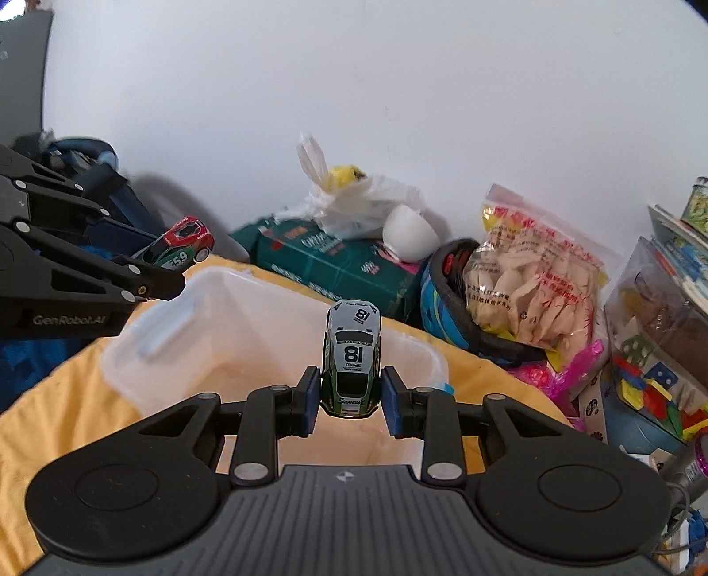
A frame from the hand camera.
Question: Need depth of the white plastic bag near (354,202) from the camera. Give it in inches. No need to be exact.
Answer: 20 in

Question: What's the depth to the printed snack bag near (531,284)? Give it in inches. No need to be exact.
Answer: 15 in

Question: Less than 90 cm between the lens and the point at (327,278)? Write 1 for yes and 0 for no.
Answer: 1

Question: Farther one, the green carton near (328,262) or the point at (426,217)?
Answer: the point at (426,217)

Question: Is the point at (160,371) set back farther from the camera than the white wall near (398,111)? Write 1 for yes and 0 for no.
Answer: 0

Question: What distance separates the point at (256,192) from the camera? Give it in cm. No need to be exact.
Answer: 74 cm

